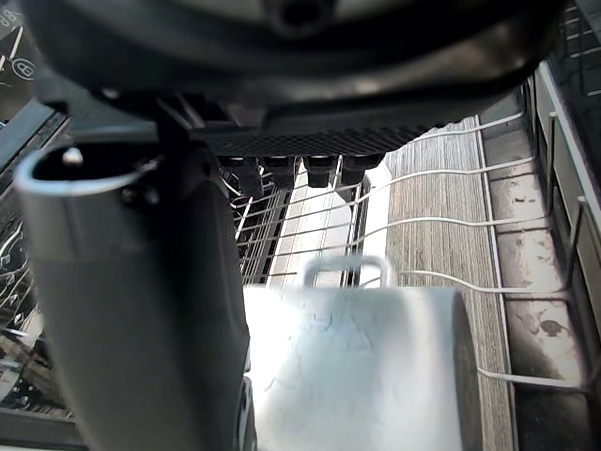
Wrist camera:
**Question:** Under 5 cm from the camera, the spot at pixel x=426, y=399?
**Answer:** no

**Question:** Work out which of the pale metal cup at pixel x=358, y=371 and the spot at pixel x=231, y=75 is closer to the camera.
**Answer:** the spot at pixel x=231, y=75

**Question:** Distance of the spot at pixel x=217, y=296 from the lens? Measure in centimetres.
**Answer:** 6 cm

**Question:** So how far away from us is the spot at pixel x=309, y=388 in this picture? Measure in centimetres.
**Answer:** 8 cm

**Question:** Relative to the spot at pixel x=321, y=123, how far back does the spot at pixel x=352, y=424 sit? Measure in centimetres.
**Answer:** 2 cm

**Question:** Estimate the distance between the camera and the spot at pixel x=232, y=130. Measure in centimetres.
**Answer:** 6 cm

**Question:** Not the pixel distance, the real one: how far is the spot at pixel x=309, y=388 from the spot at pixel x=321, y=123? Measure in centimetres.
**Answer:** 7 cm

